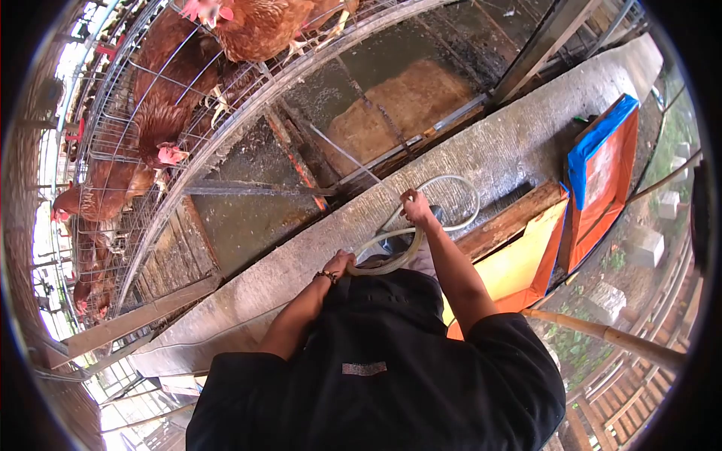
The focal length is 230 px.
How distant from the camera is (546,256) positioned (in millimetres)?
1170

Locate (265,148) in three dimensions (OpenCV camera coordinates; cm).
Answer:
(-66.5, -52.5, 159.3)

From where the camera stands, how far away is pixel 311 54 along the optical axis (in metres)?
0.377

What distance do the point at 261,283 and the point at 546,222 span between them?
1878 mm

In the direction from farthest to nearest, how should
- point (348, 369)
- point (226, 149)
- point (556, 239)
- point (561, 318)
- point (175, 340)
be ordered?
point (175, 340) → point (556, 239) → point (561, 318) → point (226, 149) → point (348, 369)

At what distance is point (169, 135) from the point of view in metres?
0.292

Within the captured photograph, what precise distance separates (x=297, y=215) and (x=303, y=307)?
1.203 metres

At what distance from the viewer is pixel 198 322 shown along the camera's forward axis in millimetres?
1743

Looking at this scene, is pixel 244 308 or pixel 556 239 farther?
pixel 244 308

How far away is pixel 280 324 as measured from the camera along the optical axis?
1.192ft

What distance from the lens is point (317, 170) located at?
1.816 metres

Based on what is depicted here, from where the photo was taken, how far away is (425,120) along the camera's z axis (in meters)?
1.607

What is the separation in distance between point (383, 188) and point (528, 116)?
3.568 ft

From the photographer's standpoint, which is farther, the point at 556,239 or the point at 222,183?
the point at 556,239

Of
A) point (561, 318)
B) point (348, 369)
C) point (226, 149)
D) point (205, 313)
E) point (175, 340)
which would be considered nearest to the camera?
point (348, 369)

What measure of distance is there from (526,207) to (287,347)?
1.195m

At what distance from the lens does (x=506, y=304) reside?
159.3cm

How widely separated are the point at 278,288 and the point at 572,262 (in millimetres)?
2418

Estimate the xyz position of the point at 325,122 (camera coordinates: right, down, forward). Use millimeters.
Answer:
(-243, -802, 1798)

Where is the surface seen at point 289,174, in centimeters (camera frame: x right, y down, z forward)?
(-45.8, -31.0, 157.6)

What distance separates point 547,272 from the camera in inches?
49.02

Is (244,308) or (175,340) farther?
(175,340)

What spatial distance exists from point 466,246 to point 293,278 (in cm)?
110.2
